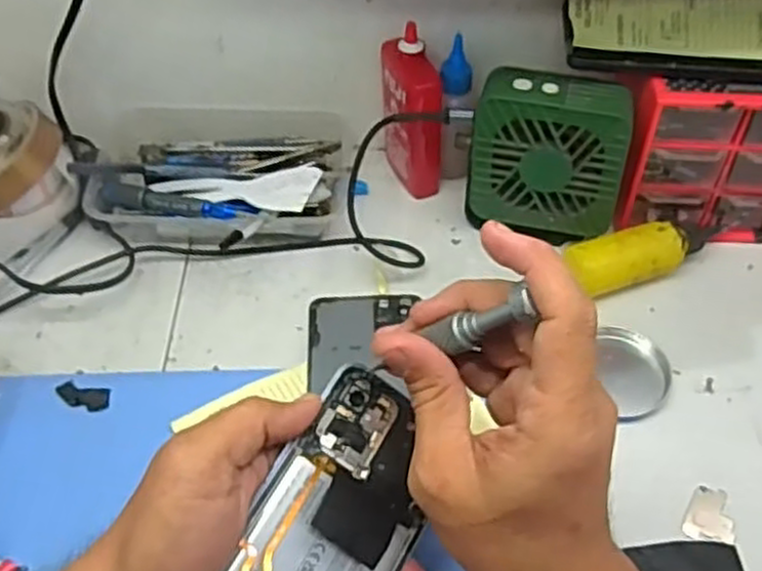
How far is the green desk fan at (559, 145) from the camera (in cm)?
51.5
